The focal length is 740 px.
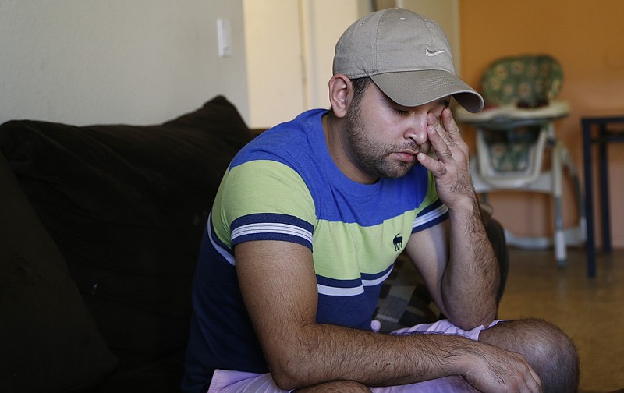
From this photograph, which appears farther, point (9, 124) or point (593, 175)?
point (593, 175)

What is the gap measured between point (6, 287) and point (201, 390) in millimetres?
402

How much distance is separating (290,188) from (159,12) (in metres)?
1.21

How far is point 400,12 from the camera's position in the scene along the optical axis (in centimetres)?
135

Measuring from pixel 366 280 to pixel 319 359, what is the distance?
12.1 inches

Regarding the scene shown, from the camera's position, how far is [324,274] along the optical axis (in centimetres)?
131

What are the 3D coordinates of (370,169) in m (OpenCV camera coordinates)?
(0.11, -0.05, 1.35)

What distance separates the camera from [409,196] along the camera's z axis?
4.83 feet

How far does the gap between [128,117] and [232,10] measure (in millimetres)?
755

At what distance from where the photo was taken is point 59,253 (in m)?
1.33

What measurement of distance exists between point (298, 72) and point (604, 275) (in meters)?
1.82

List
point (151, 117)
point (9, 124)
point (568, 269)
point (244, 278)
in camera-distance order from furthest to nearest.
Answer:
1. point (568, 269)
2. point (151, 117)
3. point (9, 124)
4. point (244, 278)

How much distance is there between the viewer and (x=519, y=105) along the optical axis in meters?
4.05

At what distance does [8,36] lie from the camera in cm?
164

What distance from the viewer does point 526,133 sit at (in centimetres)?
408

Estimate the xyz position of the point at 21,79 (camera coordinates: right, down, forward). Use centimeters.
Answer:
(-66, -26, 168)

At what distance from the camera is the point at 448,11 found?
429cm

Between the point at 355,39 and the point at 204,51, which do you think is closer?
the point at 355,39

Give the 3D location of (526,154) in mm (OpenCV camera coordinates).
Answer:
(1178, -234, 4090)

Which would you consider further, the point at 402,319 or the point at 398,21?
the point at 402,319

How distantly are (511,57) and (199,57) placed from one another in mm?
2428

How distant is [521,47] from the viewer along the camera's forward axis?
14.3 feet

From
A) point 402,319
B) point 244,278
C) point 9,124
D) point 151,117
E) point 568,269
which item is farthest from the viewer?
point 568,269
